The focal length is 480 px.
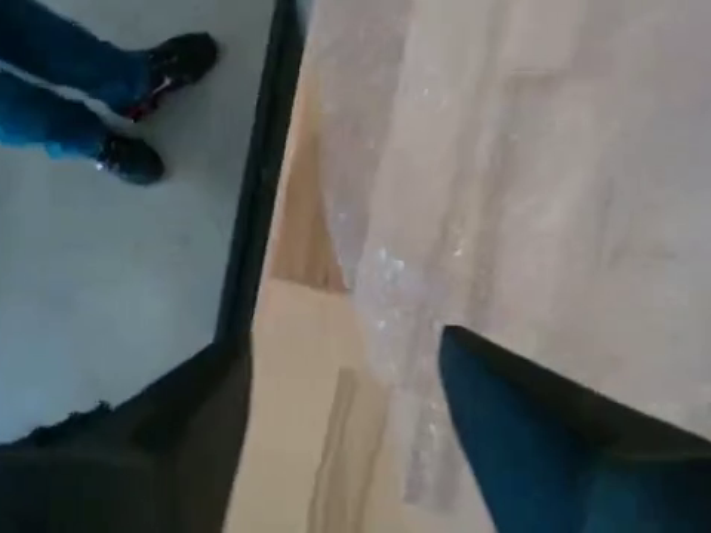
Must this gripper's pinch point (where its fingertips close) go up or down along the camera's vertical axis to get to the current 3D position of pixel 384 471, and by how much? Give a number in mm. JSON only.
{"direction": "down", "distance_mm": 81}

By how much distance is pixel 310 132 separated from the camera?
0.242 meters

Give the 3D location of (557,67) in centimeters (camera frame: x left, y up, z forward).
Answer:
(-8.8, 8.7, 21.9)

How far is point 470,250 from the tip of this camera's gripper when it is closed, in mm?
132

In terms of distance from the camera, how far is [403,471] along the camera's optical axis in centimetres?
23.5

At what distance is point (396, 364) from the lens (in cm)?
23.5

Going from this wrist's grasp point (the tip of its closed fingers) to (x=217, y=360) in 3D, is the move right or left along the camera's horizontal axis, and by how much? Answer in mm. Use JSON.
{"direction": "left", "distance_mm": 24}

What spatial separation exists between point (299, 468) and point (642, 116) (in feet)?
0.741

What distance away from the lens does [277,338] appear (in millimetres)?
247

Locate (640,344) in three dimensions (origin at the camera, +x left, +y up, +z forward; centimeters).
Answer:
(-12.0, -3.3, 21.5)

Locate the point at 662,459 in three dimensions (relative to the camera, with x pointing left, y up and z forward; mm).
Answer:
(-32, -20, 54)

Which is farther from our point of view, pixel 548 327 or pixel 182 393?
pixel 548 327

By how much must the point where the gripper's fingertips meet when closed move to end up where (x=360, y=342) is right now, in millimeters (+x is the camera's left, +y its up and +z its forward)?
(-2, -18, 129)

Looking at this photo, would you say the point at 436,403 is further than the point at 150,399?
Yes

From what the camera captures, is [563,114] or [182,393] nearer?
[182,393]

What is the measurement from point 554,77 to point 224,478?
0.213 m

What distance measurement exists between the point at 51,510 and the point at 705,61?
0.852ft

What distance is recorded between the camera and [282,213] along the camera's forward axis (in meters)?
0.245

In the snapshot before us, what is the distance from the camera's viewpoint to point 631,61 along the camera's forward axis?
213 mm

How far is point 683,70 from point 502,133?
7.2 centimetres

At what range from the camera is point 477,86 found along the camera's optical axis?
0.226 metres

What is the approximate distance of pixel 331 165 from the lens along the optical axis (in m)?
0.240

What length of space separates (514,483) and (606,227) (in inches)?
6.57

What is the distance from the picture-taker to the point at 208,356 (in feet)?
0.287

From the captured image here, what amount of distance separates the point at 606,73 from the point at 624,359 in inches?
4.81
